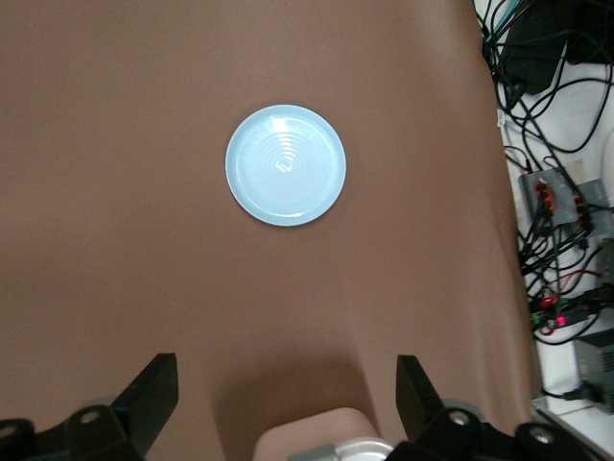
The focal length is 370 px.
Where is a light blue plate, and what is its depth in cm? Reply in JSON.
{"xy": [286, 165], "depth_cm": 58.6}
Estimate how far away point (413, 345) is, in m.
0.627
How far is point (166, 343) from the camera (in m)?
0.588
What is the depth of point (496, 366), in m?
0.644
